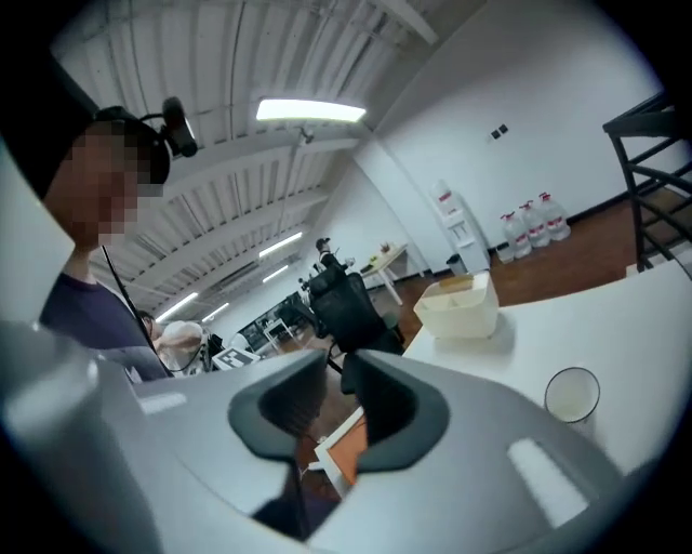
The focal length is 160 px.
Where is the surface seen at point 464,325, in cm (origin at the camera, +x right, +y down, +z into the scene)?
(30.1, 13.2, 35.0)

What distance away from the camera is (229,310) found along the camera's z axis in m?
3.863

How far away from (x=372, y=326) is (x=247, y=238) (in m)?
3.380

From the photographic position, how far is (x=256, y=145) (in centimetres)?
132.5

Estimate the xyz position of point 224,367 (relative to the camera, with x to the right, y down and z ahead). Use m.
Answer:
(-0.197, 0.153, 0.208)

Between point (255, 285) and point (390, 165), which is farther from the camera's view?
point (255, 285)

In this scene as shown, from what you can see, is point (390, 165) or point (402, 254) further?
point (402, 254)

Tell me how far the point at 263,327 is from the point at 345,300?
363.6 centimetres

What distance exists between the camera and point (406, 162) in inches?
82.02

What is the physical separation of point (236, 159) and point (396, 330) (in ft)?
6.952

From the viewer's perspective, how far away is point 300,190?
308.9 centimetres

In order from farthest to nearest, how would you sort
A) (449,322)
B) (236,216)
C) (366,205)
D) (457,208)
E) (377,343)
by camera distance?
(366,205)
(236,216)
(457,208)
(377,343)
(449,322)

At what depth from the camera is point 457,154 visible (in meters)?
1.540

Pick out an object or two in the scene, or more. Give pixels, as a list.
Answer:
- container (460, 305)

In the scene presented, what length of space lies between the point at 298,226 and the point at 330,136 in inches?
107.55

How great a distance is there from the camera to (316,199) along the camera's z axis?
10.815 ft

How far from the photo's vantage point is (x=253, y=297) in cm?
408.3

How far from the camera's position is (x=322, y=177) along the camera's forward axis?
3134 mm
